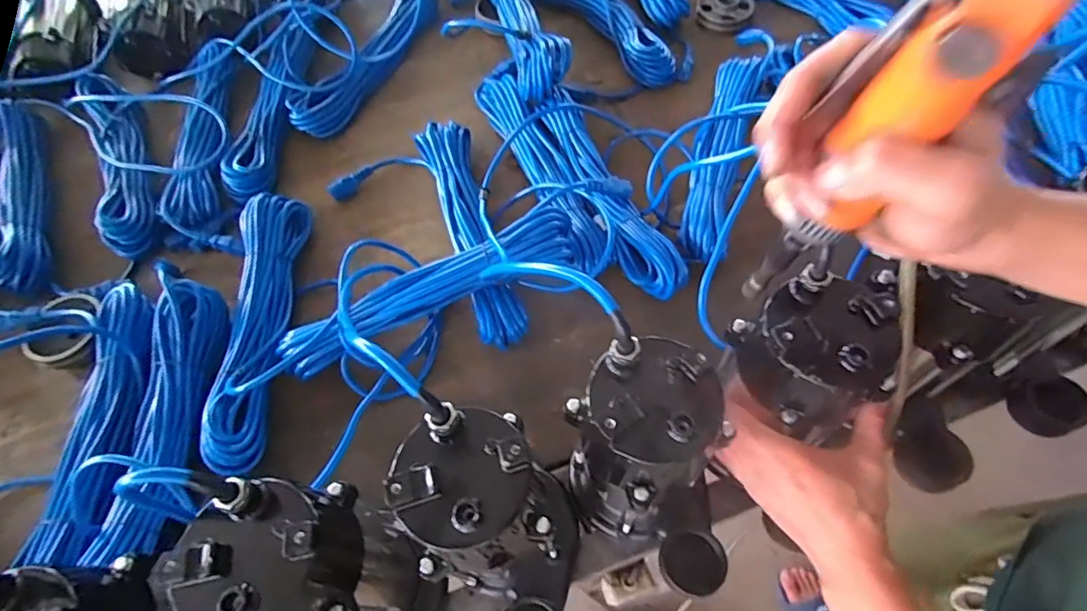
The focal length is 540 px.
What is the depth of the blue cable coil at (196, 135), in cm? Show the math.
Endpoints: (228, 46), (186, 228)
Real size ~ 26.9 cm
Apparent size = sqrt((228 - 186)**2 + (228 - 46)**2) = 187 px
Distance = focal length * real size / apparent size = 540 * 26.9 / 187 = 77.7 cm
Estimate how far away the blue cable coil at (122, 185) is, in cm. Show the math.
Endpoints: (103, 74), (134, 260)
Real size ~ 26.6 cm
Apparent size = sqrt((134 - 103)**2 + (260 - 74)**2) = 189 px
Distance = focal length * real size / apparent size = 540 * 26.6 / 189 = 76.0 cm
